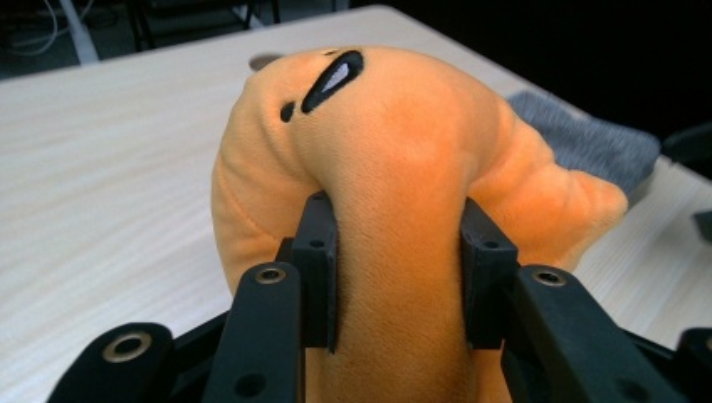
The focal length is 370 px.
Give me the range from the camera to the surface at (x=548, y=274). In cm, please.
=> 7.2 cm
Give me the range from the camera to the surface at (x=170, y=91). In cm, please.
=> 35.3 cm
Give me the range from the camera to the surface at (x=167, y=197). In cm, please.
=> 26.5 cm
